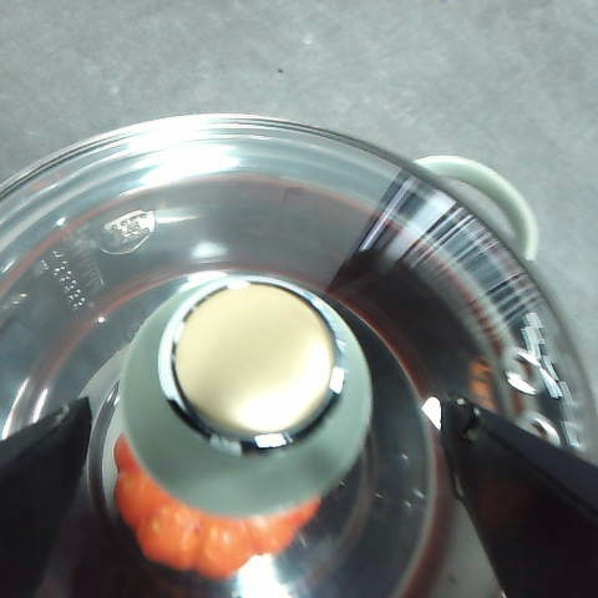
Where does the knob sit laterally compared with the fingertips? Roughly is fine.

5 millimeters left

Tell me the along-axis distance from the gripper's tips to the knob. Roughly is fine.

6 millimeters

